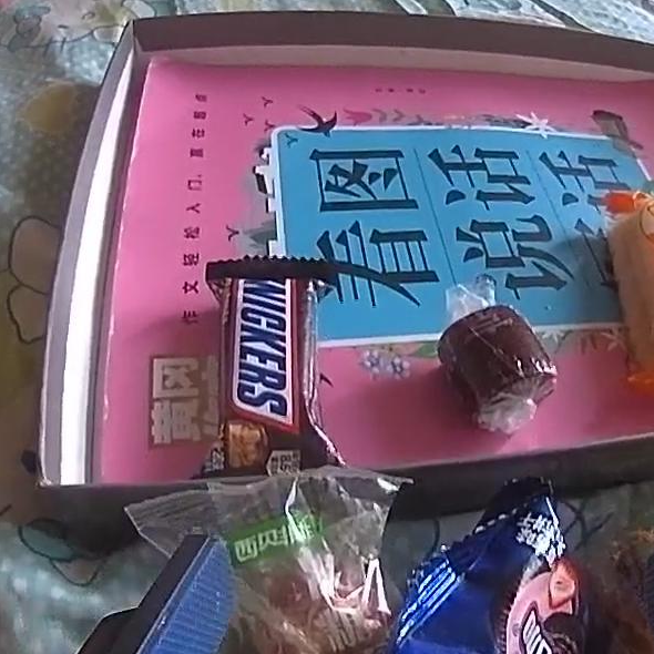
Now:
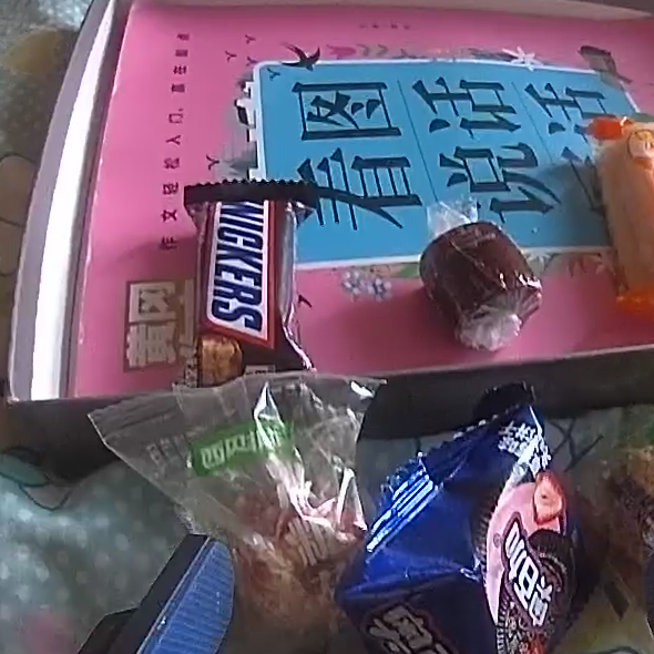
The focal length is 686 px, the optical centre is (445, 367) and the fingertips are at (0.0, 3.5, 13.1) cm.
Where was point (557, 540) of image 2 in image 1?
[570, 621]
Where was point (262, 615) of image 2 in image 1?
out of view
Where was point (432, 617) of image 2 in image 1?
out of view
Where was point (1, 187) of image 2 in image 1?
[22, 251]
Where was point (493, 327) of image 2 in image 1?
[510, 412]
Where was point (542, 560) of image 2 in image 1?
[555, 640]
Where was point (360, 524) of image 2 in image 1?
[384, 609]
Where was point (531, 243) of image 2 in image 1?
[545, 320]
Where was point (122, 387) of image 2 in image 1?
[150, 467]
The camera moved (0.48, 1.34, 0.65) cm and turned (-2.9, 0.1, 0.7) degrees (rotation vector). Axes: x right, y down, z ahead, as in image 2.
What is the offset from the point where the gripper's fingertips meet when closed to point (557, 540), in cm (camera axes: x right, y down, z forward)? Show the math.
In image 1: (570, 621)
Lens distortion: too large to triangulate
Depth ≈ 15.4 cm
Right of the camera = (x − centre x) × depth ÷ focal length = (557 − 445) × 15.4 ÷ 686 = 2.5 cm
Down from the camera = (y − centre y) × depth ÷ focal length = (540 − 367) × 15.4 ÷ 686 = 3.9 cm
Offset = (right, down, depth) − fingertips = (2.5, 3.9, 15.4) − (0.0, 3.5, 13.1) = (2.5, 0.4, 2.3) cm
Between the fingers? no
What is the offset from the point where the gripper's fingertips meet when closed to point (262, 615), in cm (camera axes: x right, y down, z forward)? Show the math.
In image 1: out of view, so can't triangulate
Depth ≈ 13.2 cm
Right of the camera ≈ -3.8 cm
Down from the camera ≈ 5.1 cm
Offset = (right, down, depth) − fingertips = (-3.8, 5.1, 13.2) − (0.0, 3.5, 13.1) = (-3.8, 1.6, 0.1) cm
Between the fingers? maybe
